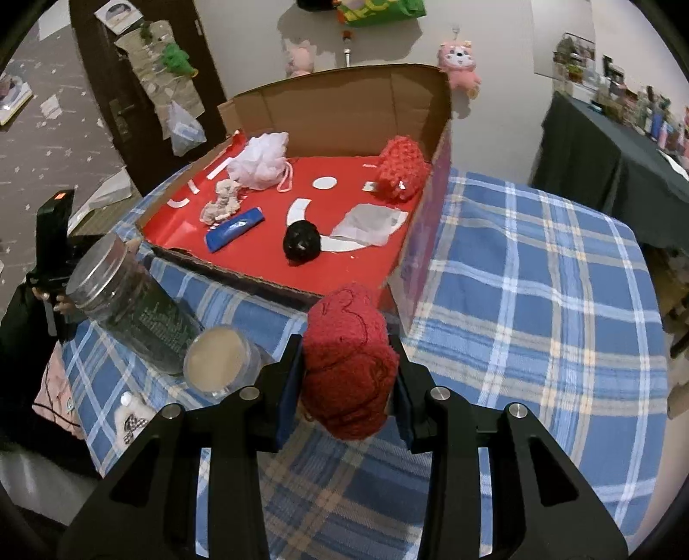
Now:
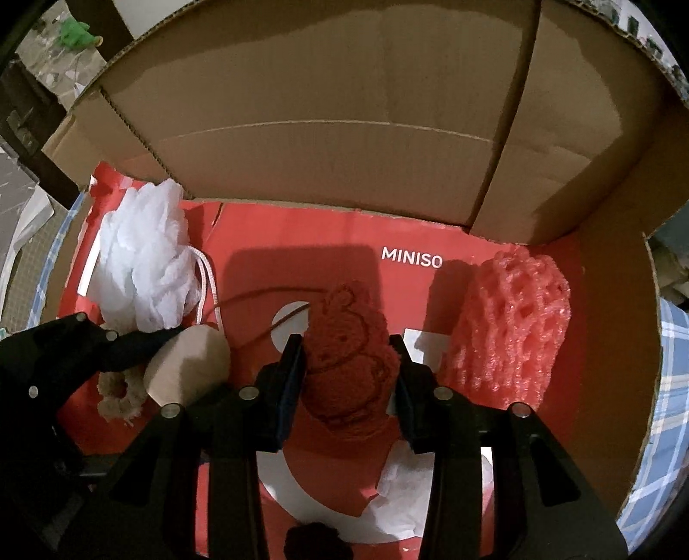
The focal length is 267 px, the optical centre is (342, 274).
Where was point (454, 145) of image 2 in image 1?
[381, 118]
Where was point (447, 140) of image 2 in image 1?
[379, 117]
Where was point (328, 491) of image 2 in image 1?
[319, 227]
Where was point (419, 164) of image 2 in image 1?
[373, 128]
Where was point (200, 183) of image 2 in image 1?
[291, 147]
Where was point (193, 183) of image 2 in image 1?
[287, 148]
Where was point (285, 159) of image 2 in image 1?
[330, 132]
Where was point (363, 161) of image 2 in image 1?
[356, 130]
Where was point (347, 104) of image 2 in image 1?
[349, 109]
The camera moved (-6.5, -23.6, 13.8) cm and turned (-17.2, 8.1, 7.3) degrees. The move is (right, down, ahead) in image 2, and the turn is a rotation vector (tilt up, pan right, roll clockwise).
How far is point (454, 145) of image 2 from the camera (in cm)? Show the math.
Match in image 1: (381, 118)
Lens distortion: too large to triangulate
Depth by eye ~ 9.4 cm
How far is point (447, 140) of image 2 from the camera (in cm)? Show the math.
Match in image 1: (379, 117)
Lens distortion: too large to triangulate
Depth by eye ~ 9.3 cm
